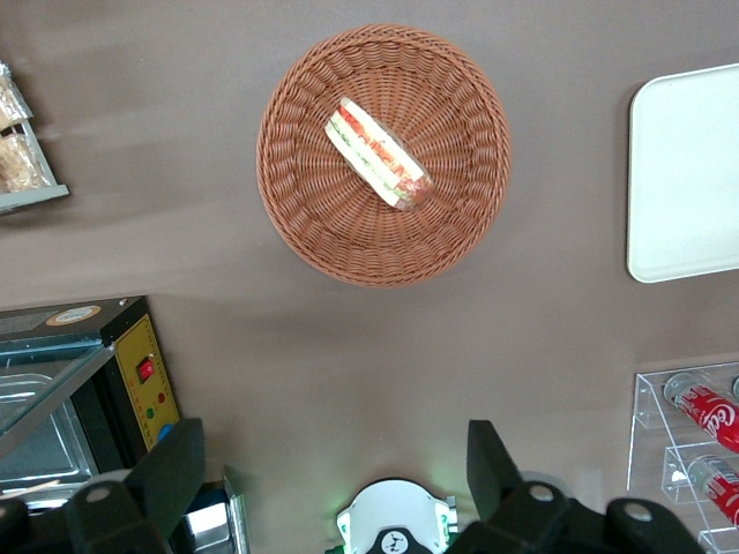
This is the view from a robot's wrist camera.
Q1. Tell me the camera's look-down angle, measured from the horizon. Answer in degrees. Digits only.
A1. 72

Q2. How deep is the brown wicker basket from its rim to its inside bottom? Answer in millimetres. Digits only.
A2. 48

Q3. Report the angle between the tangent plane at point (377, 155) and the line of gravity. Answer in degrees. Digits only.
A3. 48

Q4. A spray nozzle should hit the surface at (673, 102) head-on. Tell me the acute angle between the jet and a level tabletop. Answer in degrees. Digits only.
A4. 89

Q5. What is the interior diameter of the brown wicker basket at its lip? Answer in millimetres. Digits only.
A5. 274

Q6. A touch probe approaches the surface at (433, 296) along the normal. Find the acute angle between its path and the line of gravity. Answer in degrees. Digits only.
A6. 0

